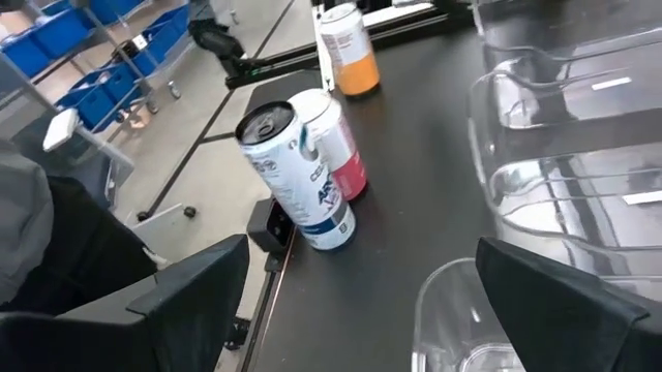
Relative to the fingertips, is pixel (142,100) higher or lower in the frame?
Higher

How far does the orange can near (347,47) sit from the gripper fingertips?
Around 17.0 inches

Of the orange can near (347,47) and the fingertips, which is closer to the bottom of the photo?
The fingertips

